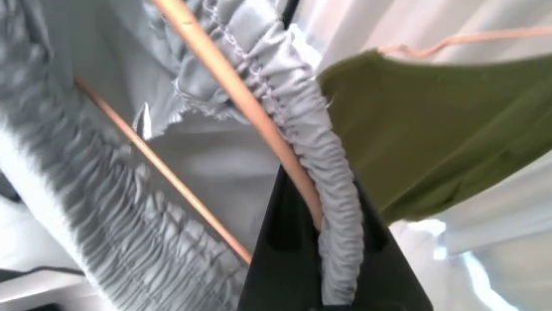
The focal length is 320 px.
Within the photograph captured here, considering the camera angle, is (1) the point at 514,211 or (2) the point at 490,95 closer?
(2) the point at 490,95

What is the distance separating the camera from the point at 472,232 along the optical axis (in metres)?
1.179

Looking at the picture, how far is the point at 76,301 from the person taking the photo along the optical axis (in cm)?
79.6

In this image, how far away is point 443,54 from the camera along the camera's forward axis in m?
1.062

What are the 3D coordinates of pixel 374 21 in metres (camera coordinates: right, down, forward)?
(0.380, -0.516, 1.222)

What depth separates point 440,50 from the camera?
1.067m

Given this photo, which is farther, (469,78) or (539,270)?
(539,270)

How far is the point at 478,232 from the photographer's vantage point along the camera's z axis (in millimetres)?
1156

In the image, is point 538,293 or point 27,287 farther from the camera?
point 538,293

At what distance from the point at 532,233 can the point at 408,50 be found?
0.745 meters

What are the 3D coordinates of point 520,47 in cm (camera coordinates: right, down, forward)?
(68.8, -30.5, 87.2)

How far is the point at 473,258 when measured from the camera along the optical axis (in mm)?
1204

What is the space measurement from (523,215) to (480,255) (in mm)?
255

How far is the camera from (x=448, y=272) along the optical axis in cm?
133.1

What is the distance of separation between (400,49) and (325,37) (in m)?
0.399

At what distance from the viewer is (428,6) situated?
1044 mm

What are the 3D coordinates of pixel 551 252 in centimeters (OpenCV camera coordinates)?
(87.2, 30.8, 96.9)

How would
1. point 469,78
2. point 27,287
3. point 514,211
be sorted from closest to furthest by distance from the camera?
1. point 469,78
2. point 27,287
3. point 514,211

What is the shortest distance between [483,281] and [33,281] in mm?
1474

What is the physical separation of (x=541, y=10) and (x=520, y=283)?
904mm

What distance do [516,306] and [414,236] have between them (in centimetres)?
43.0

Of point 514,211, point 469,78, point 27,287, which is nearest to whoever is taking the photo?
point 469,78

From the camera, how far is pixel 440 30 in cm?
104.2
